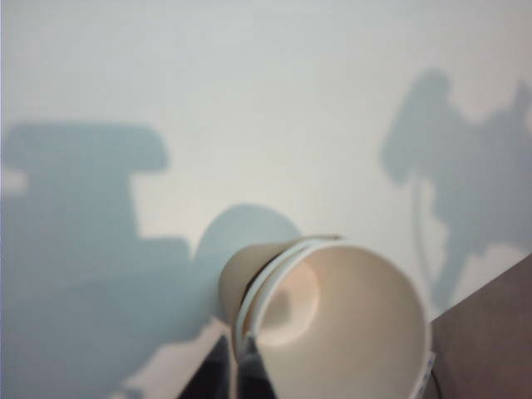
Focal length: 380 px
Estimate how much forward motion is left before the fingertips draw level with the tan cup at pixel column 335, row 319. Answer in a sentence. The remaining forward travel before the fingers are even with the tan cup at pixel column 335, row 319 is 84 mm.
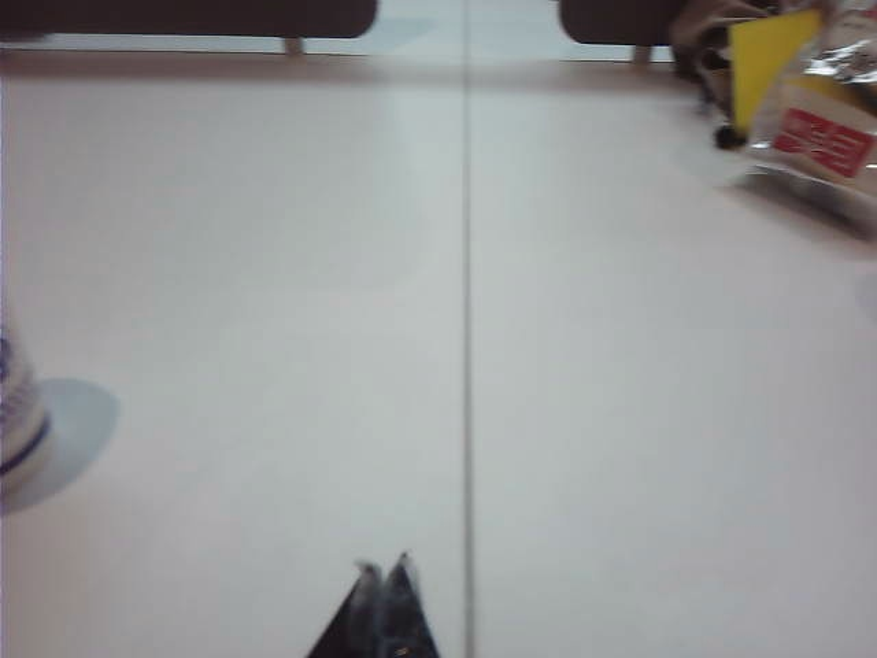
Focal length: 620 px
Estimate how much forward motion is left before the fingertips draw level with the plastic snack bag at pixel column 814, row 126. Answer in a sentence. The remaining forward travel before the fingers are even with the plastic snack bag at pixel column 814, row 126 is 371 mm.
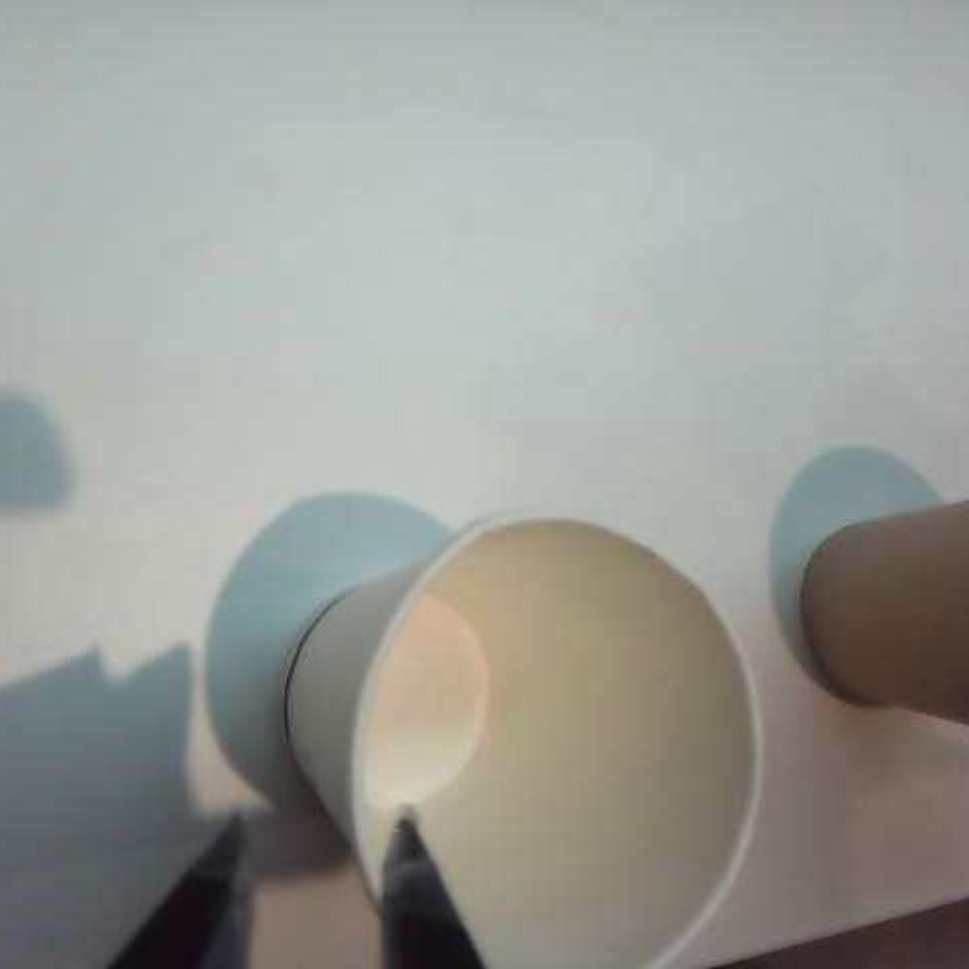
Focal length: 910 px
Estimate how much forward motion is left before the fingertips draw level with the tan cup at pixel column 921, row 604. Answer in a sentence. The remaining forward travel before the fingers are even with the tan cup at pixel column 921, row 604 is 118 mm.
